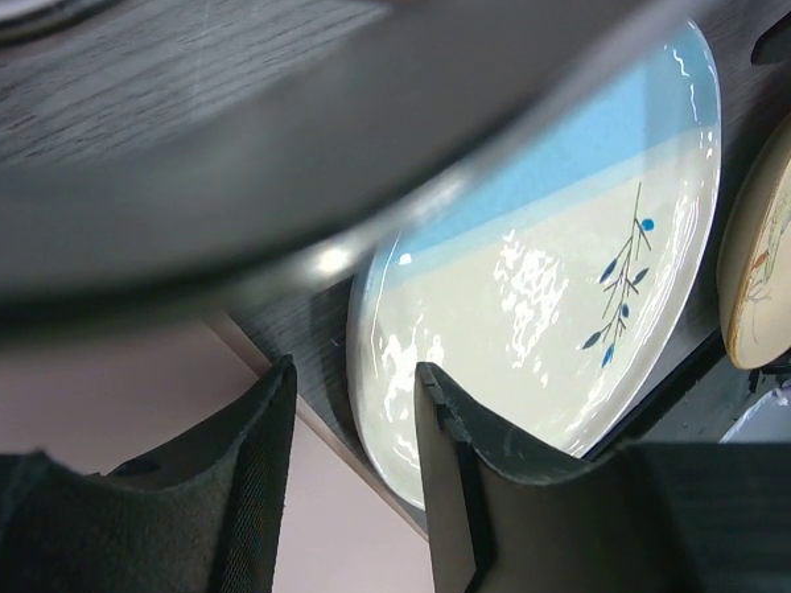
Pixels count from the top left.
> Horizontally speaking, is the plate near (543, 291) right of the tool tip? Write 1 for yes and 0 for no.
1
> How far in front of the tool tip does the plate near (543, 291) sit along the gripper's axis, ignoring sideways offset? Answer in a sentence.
Projected onto the approach axis, the distance from the fingertips to the plate near (543, 291) comes to 5 centimeters.
